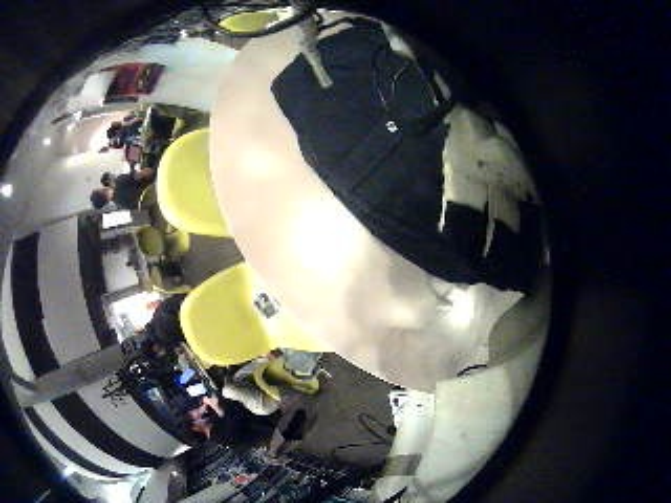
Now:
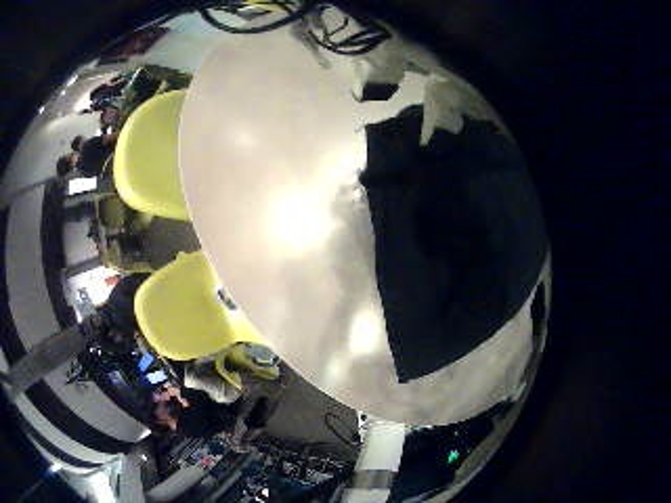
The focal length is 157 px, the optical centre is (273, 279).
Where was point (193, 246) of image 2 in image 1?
[232, 263]
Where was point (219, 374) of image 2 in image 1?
[257, 386]
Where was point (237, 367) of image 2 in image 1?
[276, 382]
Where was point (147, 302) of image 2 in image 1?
[193, 311]
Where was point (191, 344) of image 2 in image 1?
[232, 350]
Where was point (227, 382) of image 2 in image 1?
[265, 394]
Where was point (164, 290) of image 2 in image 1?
[208, 300]
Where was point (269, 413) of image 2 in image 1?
[307, 428]
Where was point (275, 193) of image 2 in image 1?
[288, 196]
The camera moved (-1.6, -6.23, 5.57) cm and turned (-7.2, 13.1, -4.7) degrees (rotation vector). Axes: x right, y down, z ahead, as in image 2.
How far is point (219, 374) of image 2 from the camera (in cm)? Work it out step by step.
In image 1: (257, 386)
Lens distortion: too large to triangulate
Depth by eye ≈ 110.0 cm
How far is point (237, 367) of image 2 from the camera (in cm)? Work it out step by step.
In image 1: (276, 382)
Lens distortion: too large to triangulate
Depth by eye ≈ 135.9 cm
